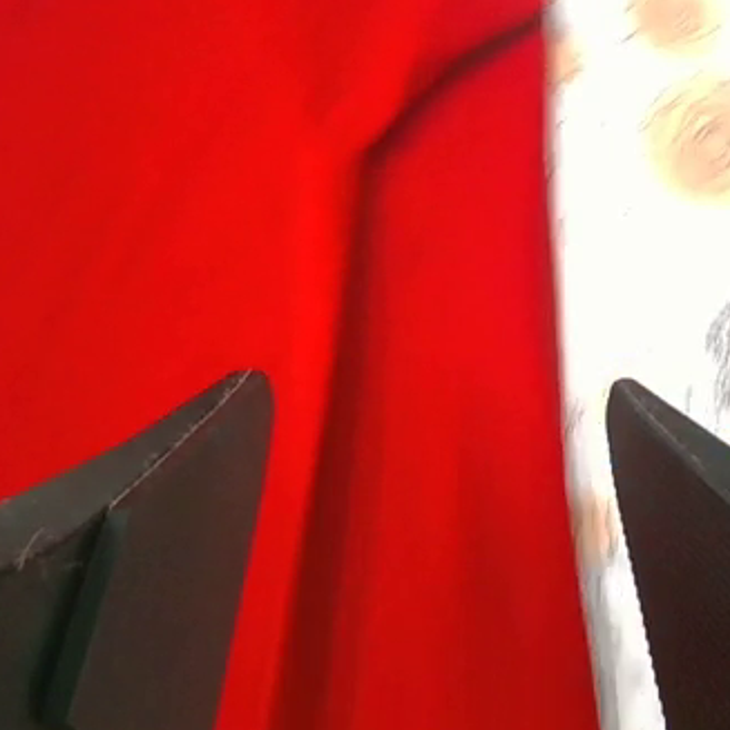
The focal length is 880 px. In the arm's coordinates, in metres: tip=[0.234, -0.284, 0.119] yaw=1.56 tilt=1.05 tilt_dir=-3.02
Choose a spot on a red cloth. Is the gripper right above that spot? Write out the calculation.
Red cloth: pixel (108, 18)
Going straight down, the gripper lands at: (518, 410)
Offset right in the image ≈ -0.140 m
Offset up in the image ≈ 0.132 m
Image right, in the arm's axes = (cos(yaw), sin(yaw)) = (cos(1.56), sin(1.56)) = (0.011, 1.000)
Image up, in the arm's axes = (-sin(yaw), cos(yaw)) = (-1.000, 0.011)
Move = offset right × image right + offset up × image up = -0.140 × (0.011, 1.000) + 0.132 × (-1.000, 0.011) = (-0.134, -0.139) m
Goal = tip + move = (0.234, -0.284) + (-0.134, -0.139) = (0.100, -0.423) m
Distance to move = √((-0.134)² + (-0.139)²) = 0.193 m
Lined up (within 0.02 m)? 0.193 ≥ 0.02, so no
